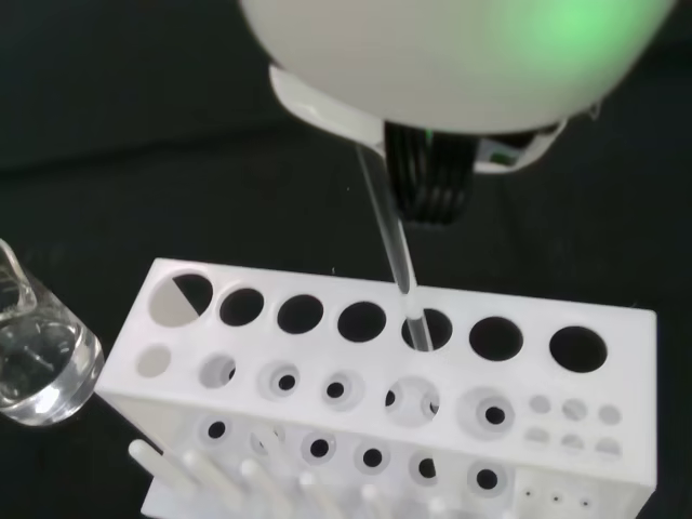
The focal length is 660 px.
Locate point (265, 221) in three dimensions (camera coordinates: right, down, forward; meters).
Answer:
(-0.057, -0.027, 0.449)

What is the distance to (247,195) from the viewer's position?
46.5 cm

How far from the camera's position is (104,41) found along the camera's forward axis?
0.598 metres

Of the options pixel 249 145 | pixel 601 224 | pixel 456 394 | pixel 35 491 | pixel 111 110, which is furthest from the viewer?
pixel 111 110

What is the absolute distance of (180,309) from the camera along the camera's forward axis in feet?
1.075

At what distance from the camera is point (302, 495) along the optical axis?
1.035ft

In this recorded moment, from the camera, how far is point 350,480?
33.1 cm

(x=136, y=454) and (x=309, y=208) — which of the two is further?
(x=309, y=208)

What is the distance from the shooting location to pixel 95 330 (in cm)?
42.0

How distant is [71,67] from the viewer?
1.913ft

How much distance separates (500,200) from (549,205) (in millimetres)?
31

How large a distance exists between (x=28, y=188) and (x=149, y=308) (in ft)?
0.840

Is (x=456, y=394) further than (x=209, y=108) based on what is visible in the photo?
No

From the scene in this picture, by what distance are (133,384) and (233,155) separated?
24.1cm

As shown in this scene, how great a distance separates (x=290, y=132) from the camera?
1.616 feet

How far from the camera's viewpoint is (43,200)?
49.4cm

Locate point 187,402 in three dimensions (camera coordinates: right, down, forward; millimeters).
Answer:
(-68, 60, 279)

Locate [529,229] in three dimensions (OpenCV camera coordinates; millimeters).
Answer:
(111, -19, 409)

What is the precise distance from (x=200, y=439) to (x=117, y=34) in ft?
1.348

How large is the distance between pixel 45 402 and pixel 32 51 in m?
0.379

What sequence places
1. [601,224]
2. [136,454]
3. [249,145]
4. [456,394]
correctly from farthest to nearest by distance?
1. [249,145]
2. [601,224]
3. [136,454]
4. [456,394]

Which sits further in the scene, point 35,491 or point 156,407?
point 35,491

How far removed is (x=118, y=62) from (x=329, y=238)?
28.5cm
